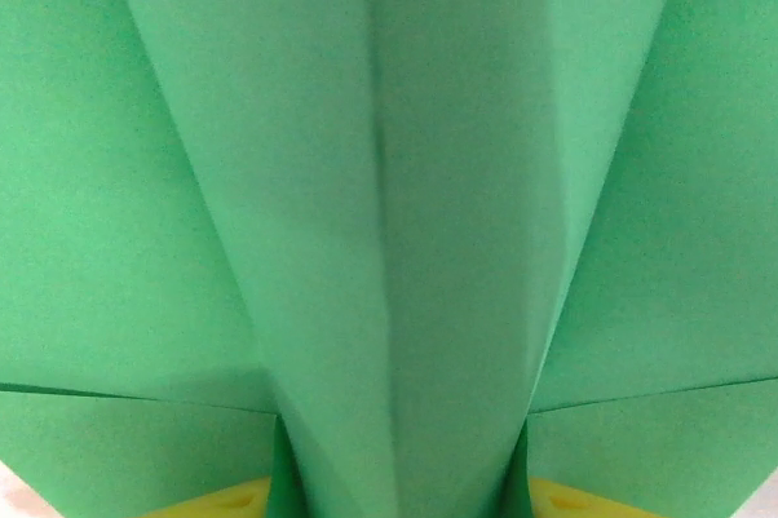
Q1. Tell me the distance between the camera and the green paper sheet @ (116, 300).
[A] 1 in [B] 6 in [C] 3 in [D] 13 in
A1. C

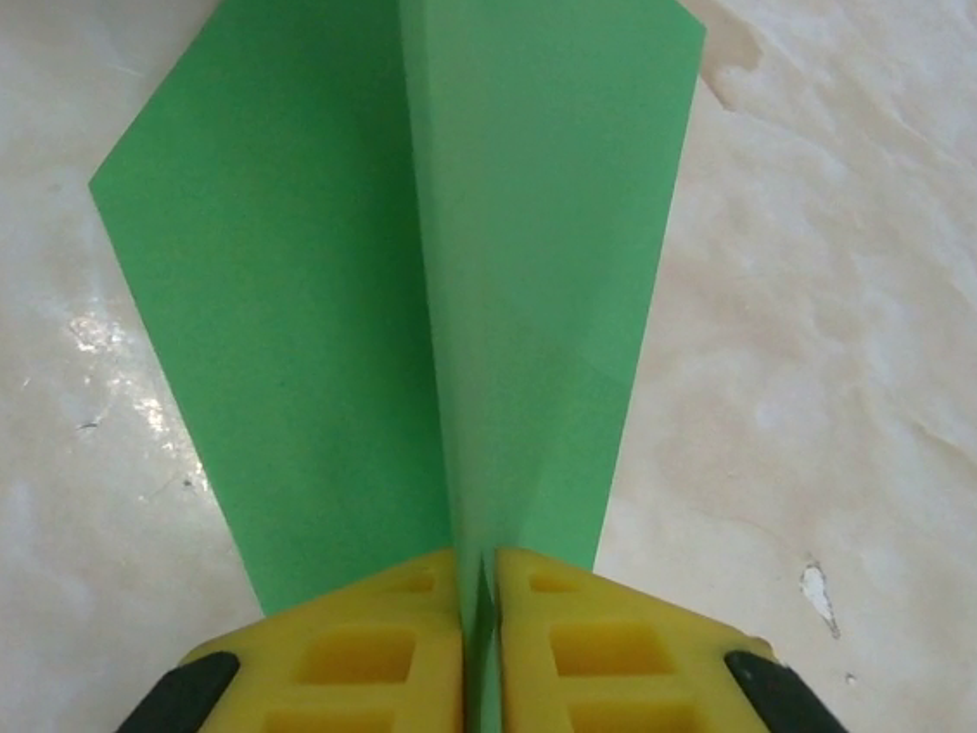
Q2. Tell me the distance between the camera and the green sheet @ (320, 279).
[A] 4 in [B] 9 in
A2. A

